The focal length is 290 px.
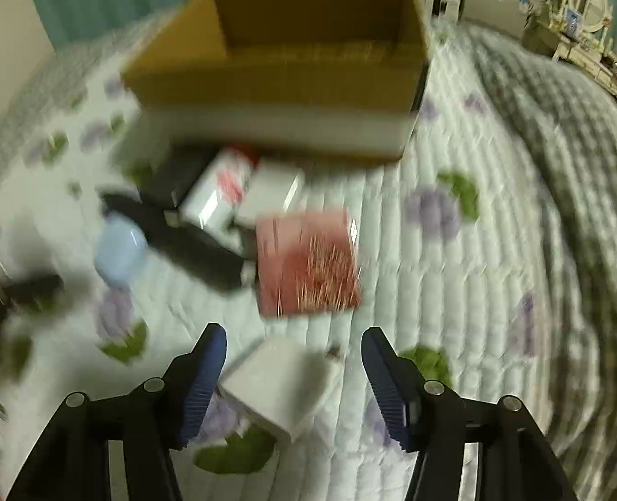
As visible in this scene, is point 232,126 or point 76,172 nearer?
point 232,126

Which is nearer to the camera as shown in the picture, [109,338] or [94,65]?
[109,338]

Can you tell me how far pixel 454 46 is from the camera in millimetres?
278

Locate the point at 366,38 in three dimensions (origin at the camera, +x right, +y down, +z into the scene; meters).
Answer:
(0.069, -0.242, 0.255)

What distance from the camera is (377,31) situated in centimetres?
24.1

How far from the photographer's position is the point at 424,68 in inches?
4.85

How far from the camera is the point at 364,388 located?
15.1cm

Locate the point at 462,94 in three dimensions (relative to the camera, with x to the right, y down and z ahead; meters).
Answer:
(0.166, -0.166, 0.239)

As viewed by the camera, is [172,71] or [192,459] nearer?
[192,459]

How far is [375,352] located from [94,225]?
24.0 cm

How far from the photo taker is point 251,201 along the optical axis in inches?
8.12

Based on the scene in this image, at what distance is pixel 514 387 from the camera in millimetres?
127

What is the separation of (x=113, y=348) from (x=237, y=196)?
5.65 inches

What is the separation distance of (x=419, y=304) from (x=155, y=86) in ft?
0.760

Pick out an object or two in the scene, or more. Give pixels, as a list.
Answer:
- small white box (280, 384)

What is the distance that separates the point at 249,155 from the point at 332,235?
9.3cm

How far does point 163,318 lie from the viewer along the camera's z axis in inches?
6.68

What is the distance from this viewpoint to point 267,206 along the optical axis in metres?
0.205
